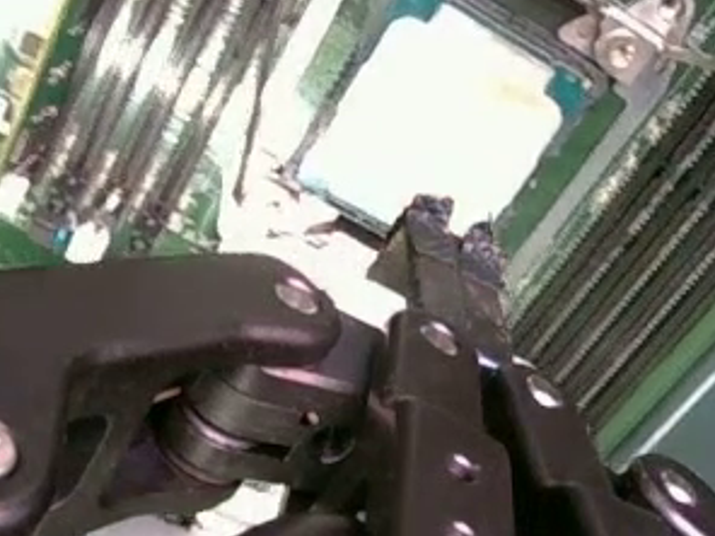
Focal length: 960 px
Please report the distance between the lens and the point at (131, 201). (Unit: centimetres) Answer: 22.8 centimetres.
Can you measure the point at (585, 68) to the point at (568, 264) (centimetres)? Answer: 4.8 centimetres.
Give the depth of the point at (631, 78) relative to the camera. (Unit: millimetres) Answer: 208 millimetres.
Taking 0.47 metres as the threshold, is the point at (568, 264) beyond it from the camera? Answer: No.
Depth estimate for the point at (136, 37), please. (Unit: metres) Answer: 0.211 metres.
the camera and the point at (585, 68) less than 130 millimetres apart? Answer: No.
